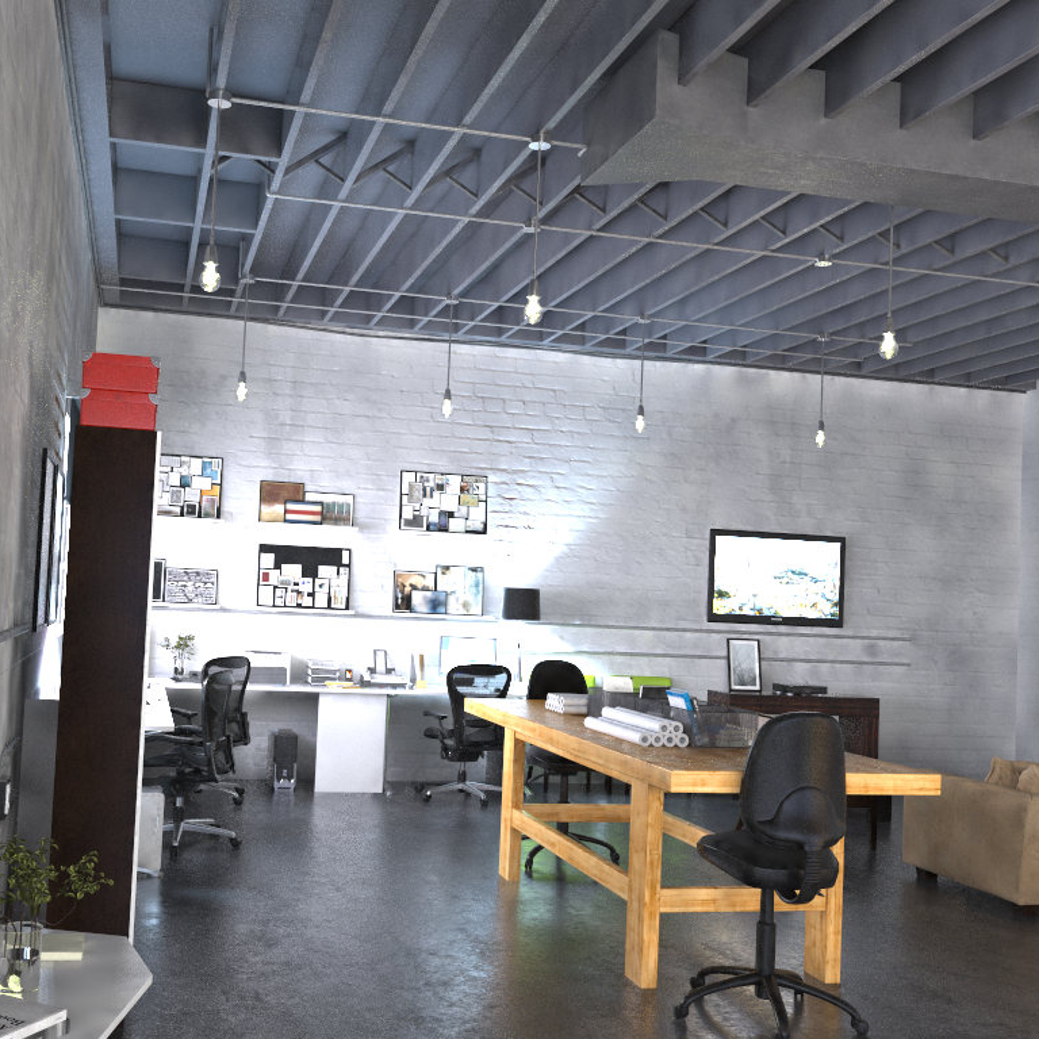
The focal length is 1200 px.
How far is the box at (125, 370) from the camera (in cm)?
426.7
